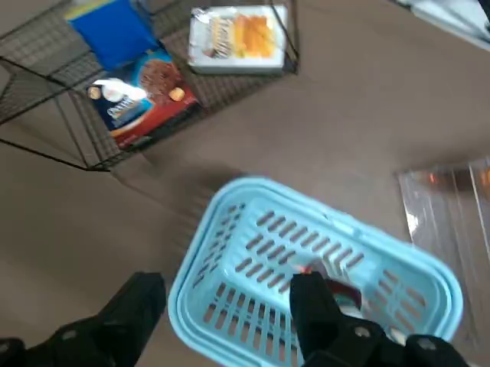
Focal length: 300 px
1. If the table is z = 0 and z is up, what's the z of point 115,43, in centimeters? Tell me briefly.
Point 115,43 is 26.6 cm above the table.
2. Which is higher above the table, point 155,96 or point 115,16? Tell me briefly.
The one that's higher is point 115,16.
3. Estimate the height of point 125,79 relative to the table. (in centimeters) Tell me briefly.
Relative to the table, the height of point 125,79 is 6.3 cm.
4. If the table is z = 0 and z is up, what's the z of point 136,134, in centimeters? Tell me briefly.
Measured up from the table, point 136,134 is at 6.3 cm.
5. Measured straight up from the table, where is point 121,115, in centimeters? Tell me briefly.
Relative to the table, the height of point 121,115 is 6.3 cm.
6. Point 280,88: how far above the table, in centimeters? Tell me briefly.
Relative to the table, the height of point 280,88 is 0.0 cm.
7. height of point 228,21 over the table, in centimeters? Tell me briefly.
Point 228,21 is 4.9 cm above the table.
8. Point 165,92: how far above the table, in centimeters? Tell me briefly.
Relative to the table, the height of point 165,92 is 6.2 cm.
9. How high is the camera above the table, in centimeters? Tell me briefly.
The lens's height over the table is 53.5 cm.
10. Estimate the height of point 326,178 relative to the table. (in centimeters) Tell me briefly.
Relative to the table, the height of point 326,178 is 0.0 cm.
